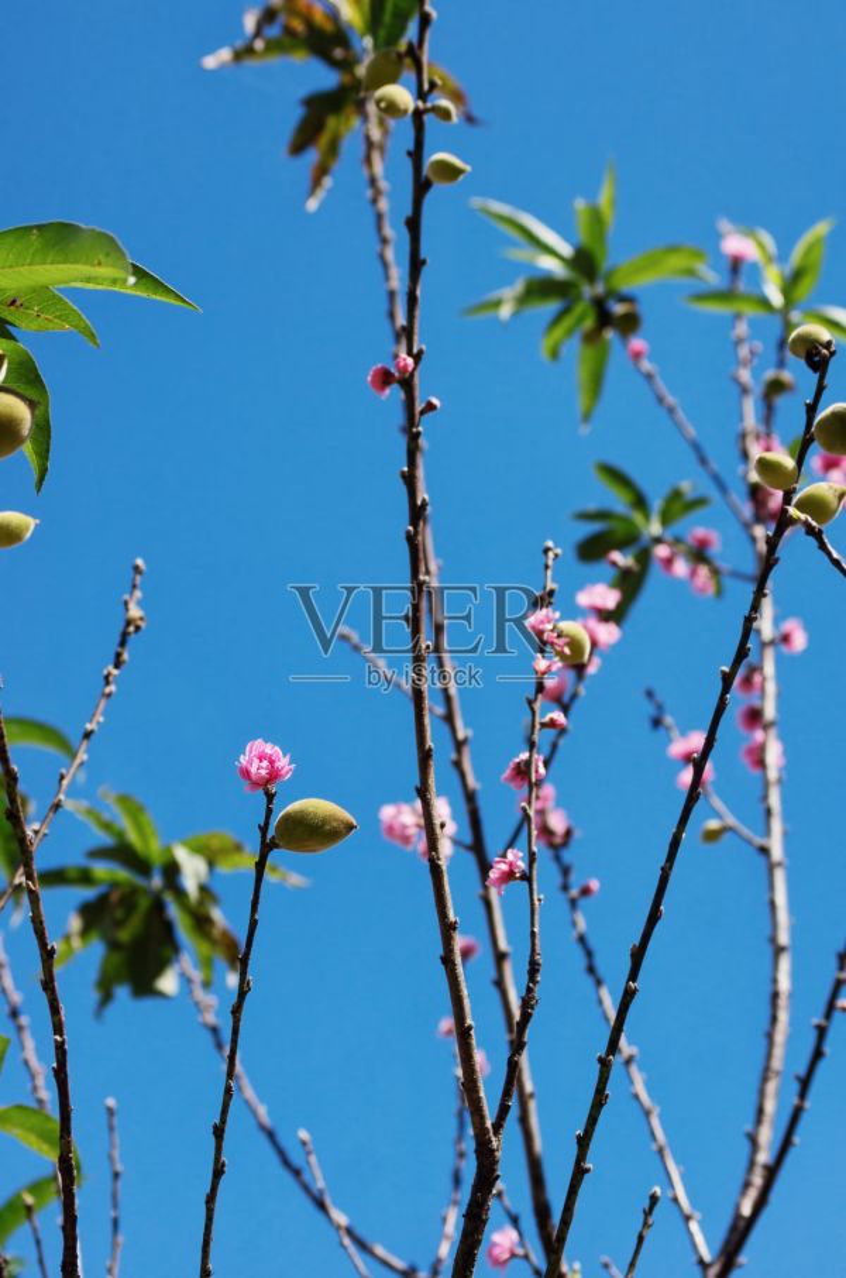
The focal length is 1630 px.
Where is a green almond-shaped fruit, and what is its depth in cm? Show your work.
Position in the image: (312, 825)
Edge pixels: (274, 831), (353, 820)
Apparent span = √((353 - 274)² + (831 - 820)²) = 80 px
Real span ≈ 3.9 cm
Distance from the camera = focal length · real span / apparent span = 1630 · 3.9 / 80 = 79.5 cm
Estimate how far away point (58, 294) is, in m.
0.815
